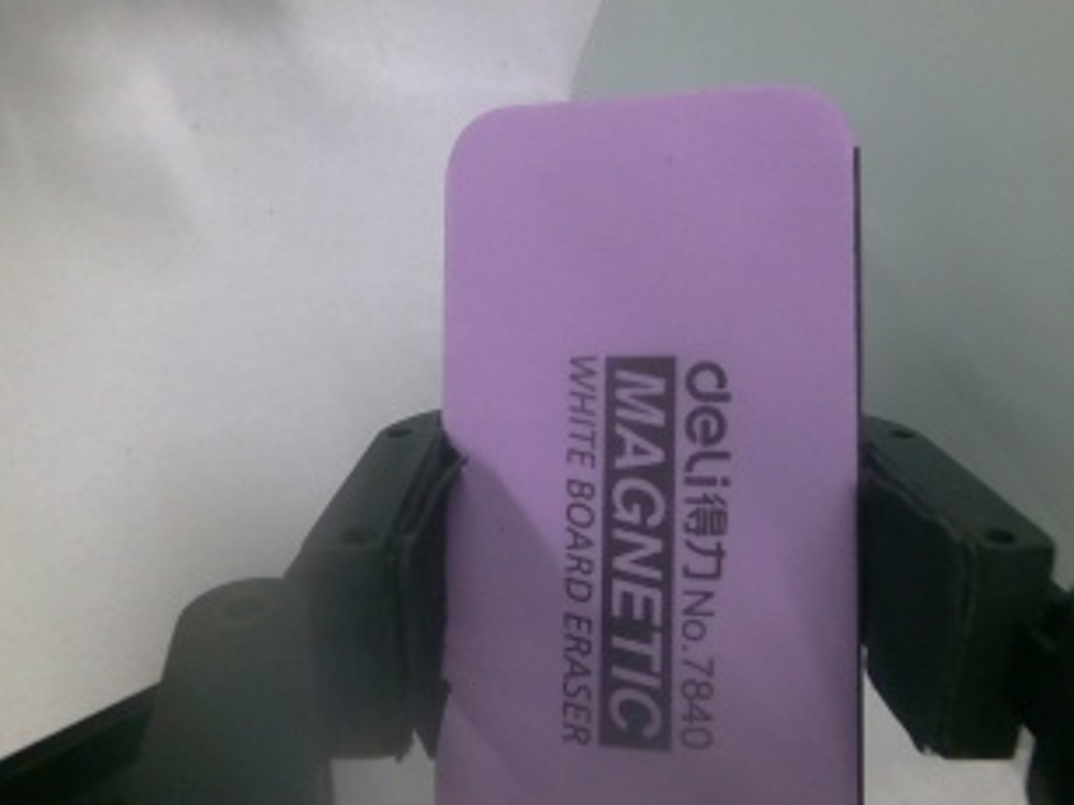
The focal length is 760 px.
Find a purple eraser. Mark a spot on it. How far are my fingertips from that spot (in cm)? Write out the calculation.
Where the fingertips would meet: at (632, 463), depth ≈ 11.2 cm
Purple eraser: at (652, 218), depth ≈ 8.1 cm
Forward = object depth - fingertip depth = 8.1 - 11.2 = -3.1 cm
Right of the fingertips ≈ 0.0 cm
Down from the fingertips ≈ -2.8 cm
Straight-line distance = √(forward² + right² + down²) = √((-3.1)² + 0.0² + (-2.8)²) = 4.2 cm
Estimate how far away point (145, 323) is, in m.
0.205
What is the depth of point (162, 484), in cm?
18.3
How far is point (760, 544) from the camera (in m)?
0.075
